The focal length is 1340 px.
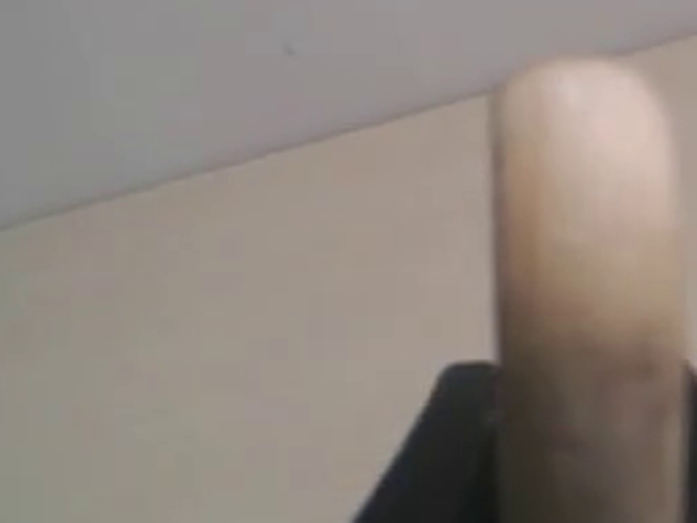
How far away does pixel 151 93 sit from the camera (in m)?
0.59

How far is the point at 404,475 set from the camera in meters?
0.10

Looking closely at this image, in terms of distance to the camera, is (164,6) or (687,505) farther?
(164,6)

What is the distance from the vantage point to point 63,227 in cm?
62.5

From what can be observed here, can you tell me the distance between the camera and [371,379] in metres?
0.42

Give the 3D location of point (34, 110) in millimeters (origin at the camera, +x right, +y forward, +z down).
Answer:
(-136, 612, -67)

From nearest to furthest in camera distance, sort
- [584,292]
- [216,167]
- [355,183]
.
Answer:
[584,292]
[355,183]
[216,167]

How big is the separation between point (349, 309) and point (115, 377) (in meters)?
0.09

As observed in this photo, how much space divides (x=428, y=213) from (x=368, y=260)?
0.03 m

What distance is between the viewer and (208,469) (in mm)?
428

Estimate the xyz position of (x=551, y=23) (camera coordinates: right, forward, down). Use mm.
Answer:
(79, 517, -93)

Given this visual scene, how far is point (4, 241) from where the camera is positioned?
2.112ft

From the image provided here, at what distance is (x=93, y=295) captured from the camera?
1.830ft

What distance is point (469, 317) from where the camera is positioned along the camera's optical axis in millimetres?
426

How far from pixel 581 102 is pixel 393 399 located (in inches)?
13.28

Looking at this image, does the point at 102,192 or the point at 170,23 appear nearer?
the point at 170,23

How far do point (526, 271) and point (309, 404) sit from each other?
1.168ft

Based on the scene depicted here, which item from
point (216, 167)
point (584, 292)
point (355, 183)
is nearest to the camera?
point (584, 292)

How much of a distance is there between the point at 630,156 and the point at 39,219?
590mm

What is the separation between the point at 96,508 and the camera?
17.37 inches

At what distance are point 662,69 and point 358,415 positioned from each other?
0.18m

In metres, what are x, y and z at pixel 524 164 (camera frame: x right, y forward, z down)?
(0.010, 0.078, -0.006)

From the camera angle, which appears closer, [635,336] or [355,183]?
[635,336]
